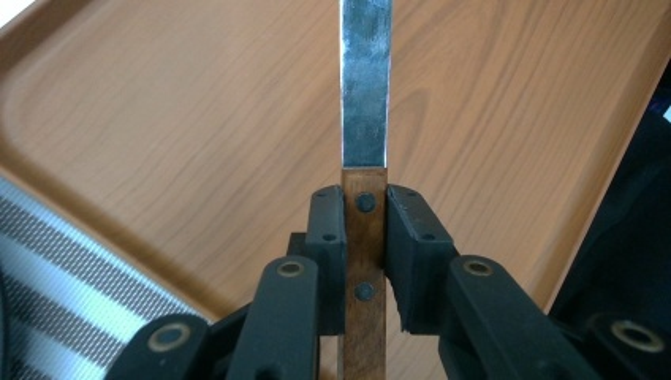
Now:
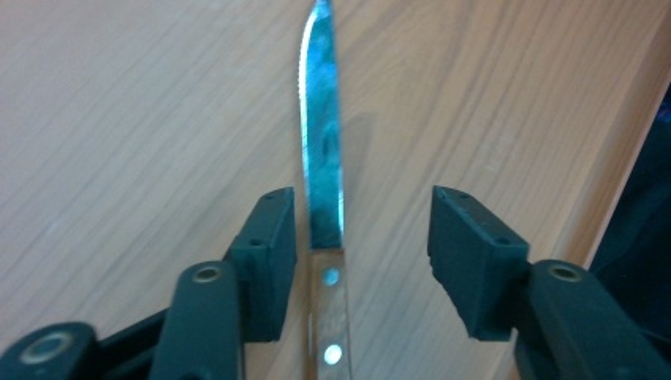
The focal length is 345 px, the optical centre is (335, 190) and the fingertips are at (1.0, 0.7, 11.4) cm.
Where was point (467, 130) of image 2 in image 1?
[499, 107]
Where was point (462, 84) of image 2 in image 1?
[496, 71]
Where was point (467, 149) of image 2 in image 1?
[499, 122]
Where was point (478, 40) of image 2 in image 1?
[508, 37]
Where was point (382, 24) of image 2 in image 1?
[434, 21]
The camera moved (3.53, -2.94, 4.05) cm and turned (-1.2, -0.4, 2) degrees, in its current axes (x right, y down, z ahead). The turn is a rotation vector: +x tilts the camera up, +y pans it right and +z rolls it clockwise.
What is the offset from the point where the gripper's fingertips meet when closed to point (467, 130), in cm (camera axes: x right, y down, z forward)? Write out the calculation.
Match in image 1: (499, 107)
Lens distortion: small
Corrected for the turn = (499, 107) rotated by (1.2, 0.4, -2) degrees = (500, 93)
Parallax in y = 93 - 130 = -37 px
Pixels from centre = 93 - 190 = -97 px
Depth = (focal length * move down - pixels from centre * move ahead) / parallax = (345 * (-2.94) - (-97) * 4.05) / (-37) = (-1014.3 - (-392.85)) / (-37) = -621.45 / (-37) = 16.8 cm
Right of the camera = (x - centre x) * depth / focal length = (467 - 335) * 16.8 / 345 = 6.4 cm
Down from the camera = (y - centre y) * depth / focal length = (130 - 190) * 16.8 / 345 = -2.9 cm
From the fingertips = (right, down, depth) - fingertips = (6.4, -2.9, 16.8) - (1.0, 0.7, 11.4) = (5.4, -3.6, 5.4) cm
Would the fingertips close on that exact spot? no
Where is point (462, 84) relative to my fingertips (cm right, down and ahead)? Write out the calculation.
Match in image 1: (496, 71)
Lens distortion: small
Corrected for the turn = (496, 71) rotated by (1.2, 0.4, -2) degrees = (496, 57)
Parallax in x = 496 - 462 = 34 px
Pixels from centre = 496 - 335 = 161 px
Depth = (focal length * move right - pixels from centre * move ahead) / parallax = (345 * 3.53 - 161 * 4.05) / 34 = (1217.85 - 652.05) / 34 = 565.8 / 34 = 16.6 cm
Right of the camera = (x - centre x) * depth / focal length = (462 - 335) * 16.6 / 345 = 6.1 cm
Down from the camera = (y - centre y) * depth / focal length = (84 - 190) * 16.6 / 345 = -5.1 cm
From the fingertips = (right, down, depth) - fingertips = (6.1, -5.1, 16.6) - (1.0, 0.7, 11.4) = (5.1, -5.8, 5.2) cm
Would the fingertips close on that exact spot? no
